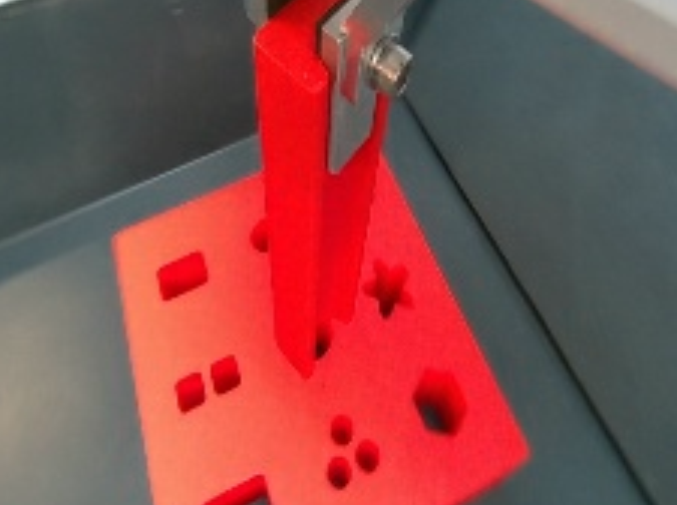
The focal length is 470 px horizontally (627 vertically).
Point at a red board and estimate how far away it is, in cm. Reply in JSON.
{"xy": [401, 419], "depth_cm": 30.7}
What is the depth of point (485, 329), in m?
0.39
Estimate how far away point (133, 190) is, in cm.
45.7
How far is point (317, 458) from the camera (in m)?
0.30
